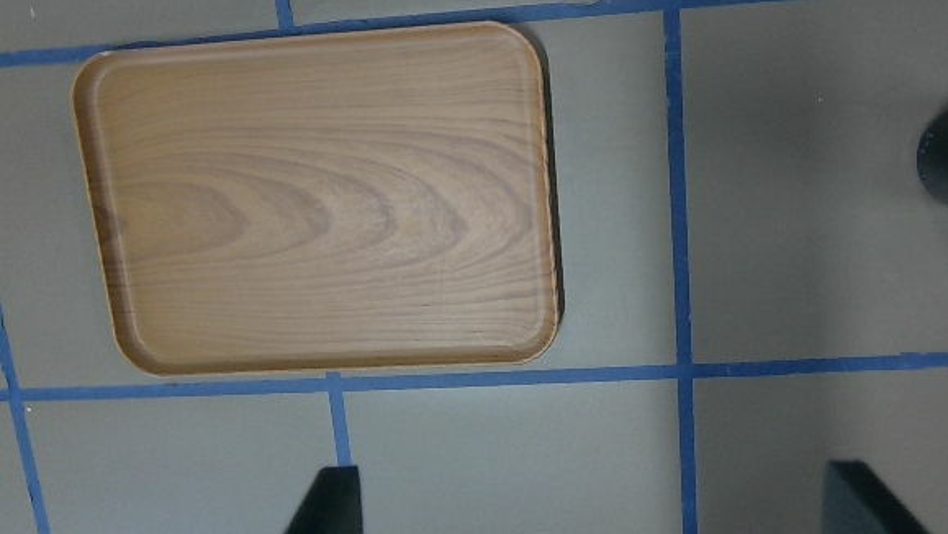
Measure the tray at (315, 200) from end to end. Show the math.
True size ~ 31.5 cm
Edges: (95, 223), (549, 188)
Apparent size = sqrt((549 - 95)**2 + (223 - 188)**2) = 455 px
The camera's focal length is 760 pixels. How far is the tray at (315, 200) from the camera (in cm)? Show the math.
Depth = focal length * true size / apparent size = 760 * 31.5 / 455 = 52.6 cm
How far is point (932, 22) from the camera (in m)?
0.455
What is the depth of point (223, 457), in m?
0.555
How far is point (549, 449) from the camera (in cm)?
53.2
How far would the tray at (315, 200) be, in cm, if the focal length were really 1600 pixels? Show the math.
Depth = focal length * true size / apparent size = 1600 * 31.5 / 455 = 110.8 cm
